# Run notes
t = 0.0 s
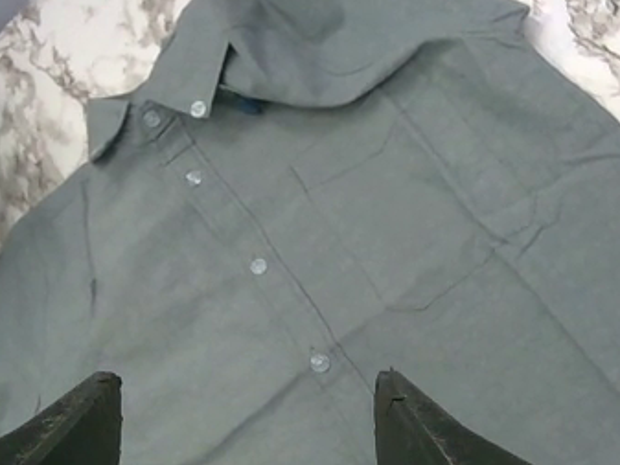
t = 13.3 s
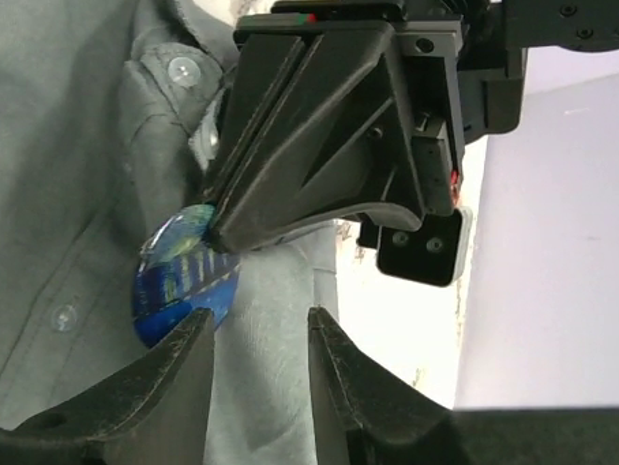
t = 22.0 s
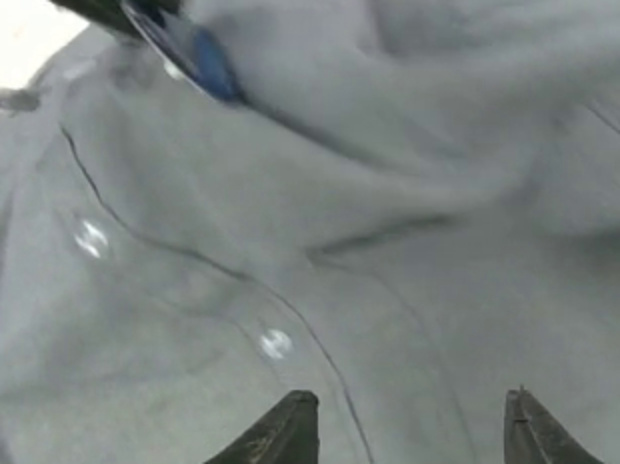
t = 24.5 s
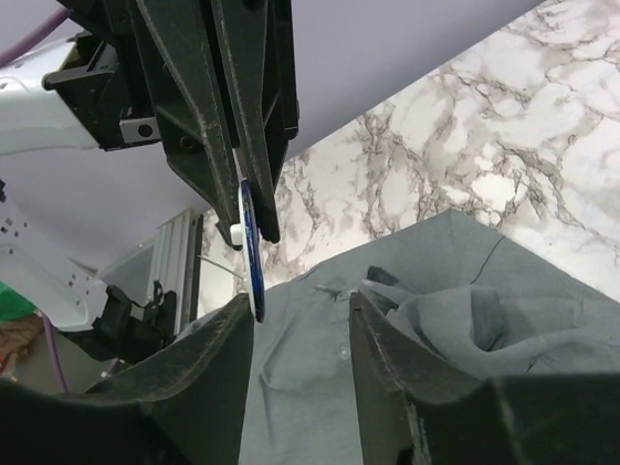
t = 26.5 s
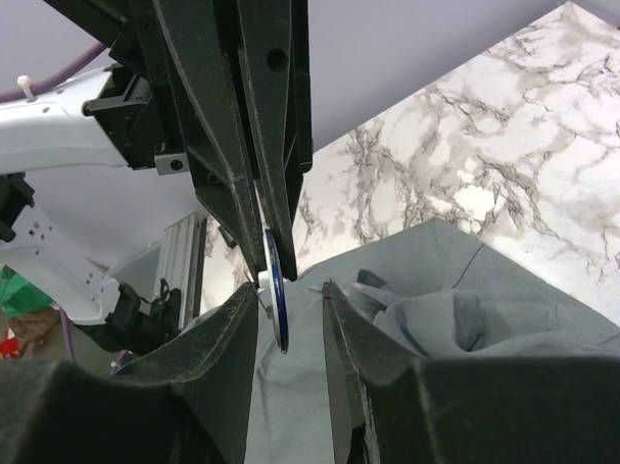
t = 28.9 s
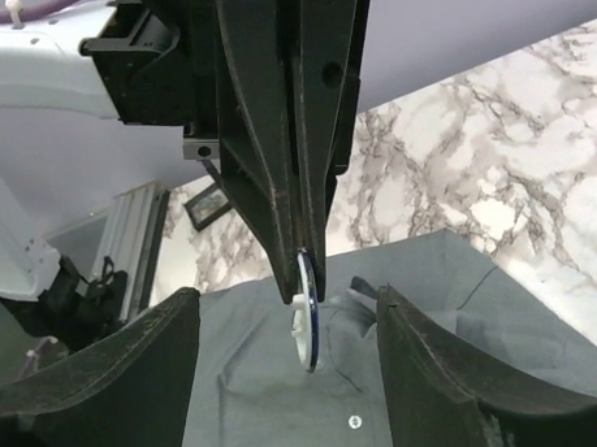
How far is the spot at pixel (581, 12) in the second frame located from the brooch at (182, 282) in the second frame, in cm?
18.2 cm.
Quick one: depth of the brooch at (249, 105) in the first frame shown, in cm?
53.0 cm.
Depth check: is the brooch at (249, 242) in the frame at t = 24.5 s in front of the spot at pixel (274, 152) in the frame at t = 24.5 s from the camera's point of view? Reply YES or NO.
YES.
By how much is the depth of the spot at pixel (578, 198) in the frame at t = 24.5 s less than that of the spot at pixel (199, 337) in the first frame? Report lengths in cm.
7.4 cm.
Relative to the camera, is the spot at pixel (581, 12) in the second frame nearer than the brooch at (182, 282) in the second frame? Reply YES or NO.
NO.
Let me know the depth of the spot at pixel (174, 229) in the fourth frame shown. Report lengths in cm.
84.7 cm.
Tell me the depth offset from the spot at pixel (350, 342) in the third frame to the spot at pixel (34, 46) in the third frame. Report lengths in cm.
14.0 cm.
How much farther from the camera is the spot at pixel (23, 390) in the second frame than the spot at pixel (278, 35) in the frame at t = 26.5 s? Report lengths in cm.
6.2 cm.
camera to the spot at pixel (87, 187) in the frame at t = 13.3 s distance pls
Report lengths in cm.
24.0 cm.
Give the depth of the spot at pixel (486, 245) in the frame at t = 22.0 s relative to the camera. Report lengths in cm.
28.3 cm.
